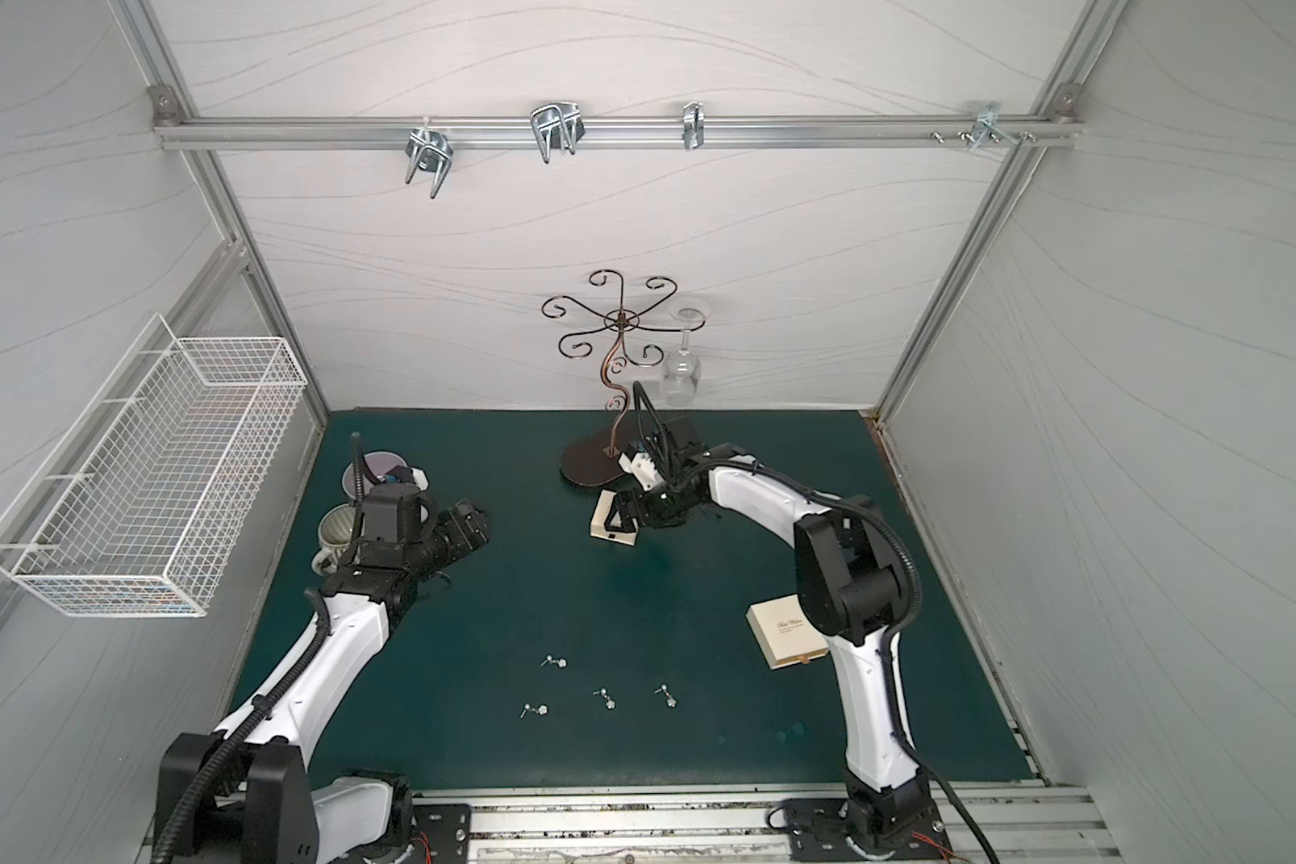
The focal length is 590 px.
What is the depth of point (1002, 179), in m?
0.896
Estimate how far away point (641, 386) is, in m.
0.887
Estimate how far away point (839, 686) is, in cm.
66.2
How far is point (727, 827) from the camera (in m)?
0.768
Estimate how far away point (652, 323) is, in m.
0.938
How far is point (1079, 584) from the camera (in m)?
0.786
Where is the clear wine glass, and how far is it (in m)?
(681, 370), 0.983 m
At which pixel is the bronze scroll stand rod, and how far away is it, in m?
(624, 410), 1.084 m
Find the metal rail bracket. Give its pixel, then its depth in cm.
(988, 123), 78.7 cm
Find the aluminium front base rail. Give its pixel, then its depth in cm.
(725, 833), 76.7 cm
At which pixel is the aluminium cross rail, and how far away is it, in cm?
(600, 131), 80.9 cm
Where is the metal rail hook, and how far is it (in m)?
(693, 127), 0.808 m
